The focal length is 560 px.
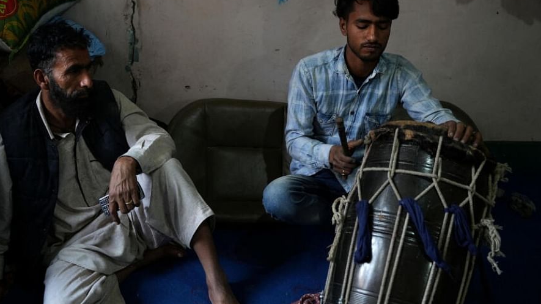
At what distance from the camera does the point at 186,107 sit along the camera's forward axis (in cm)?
271

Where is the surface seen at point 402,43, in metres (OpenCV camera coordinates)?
(0.69, -0.57, 2.95)

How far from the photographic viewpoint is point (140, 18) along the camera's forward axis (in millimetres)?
2721

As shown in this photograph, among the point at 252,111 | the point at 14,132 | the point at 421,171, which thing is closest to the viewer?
the point at 421,171

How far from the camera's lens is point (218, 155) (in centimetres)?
270

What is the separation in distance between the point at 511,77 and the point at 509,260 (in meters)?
1.23

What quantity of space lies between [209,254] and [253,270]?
28 cm

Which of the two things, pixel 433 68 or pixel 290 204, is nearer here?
pixel 290 204

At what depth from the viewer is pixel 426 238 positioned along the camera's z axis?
150 cm

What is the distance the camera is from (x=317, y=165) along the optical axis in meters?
2.19

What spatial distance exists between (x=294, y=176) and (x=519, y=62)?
1664 millimetres

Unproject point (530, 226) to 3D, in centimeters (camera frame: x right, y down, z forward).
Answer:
(121, 35, 264)

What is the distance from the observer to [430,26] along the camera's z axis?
9.66 ft

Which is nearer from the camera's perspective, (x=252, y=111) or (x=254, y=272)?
(x=254, y=272)

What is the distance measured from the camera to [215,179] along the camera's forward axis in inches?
106

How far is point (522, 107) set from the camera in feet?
10.6

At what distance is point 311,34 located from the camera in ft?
9.38

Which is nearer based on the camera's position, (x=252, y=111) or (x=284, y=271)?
(x=284, y=271)

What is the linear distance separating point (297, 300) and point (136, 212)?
26.9 inches

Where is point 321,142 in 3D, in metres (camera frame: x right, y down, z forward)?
(0.20, -0.04, 2.19)

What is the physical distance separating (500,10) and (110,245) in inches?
90.9

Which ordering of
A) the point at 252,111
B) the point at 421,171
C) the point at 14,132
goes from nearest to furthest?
the point at 421,171 → the point at 14,132 → the point at 252,111

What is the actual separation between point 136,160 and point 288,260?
0.79 metres
